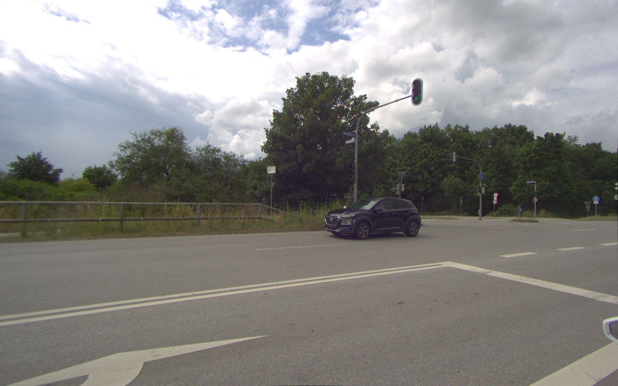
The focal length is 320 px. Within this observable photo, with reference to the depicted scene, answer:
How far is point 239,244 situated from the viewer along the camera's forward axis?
30.3ft

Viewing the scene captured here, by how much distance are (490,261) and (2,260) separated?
414 inches

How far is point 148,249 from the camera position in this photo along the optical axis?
26.5 ft

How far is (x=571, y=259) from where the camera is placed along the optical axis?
7.83m

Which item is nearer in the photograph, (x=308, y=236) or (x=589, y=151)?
(x=308, y=236)

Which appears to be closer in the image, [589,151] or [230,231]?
[230,231]

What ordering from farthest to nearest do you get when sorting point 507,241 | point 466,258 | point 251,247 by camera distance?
point 507,241, point 251,247, point 466,258

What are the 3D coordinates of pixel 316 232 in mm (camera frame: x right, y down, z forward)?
(223, 1425, 12572)

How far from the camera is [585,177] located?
58510 mm

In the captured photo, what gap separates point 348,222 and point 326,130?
9586 mm

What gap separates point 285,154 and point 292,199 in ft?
11.7

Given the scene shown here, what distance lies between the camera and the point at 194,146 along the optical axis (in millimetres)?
24876

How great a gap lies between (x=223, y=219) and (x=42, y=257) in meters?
6.81

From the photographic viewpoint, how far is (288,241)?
9.97 metres

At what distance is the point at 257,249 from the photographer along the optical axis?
27.7 ft

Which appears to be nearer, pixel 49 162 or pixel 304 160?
pixel 304 160

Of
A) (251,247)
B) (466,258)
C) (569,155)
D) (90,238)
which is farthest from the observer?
(569,155)

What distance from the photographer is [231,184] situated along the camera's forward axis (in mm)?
22256

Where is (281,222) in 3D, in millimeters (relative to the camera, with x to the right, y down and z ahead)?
(-1328, 1171, 14065)

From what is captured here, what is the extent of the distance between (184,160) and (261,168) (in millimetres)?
5473

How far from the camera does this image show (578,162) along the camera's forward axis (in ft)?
195

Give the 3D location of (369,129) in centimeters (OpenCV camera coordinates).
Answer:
(392, -427, 2148)

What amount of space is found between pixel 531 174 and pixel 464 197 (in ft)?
29.3
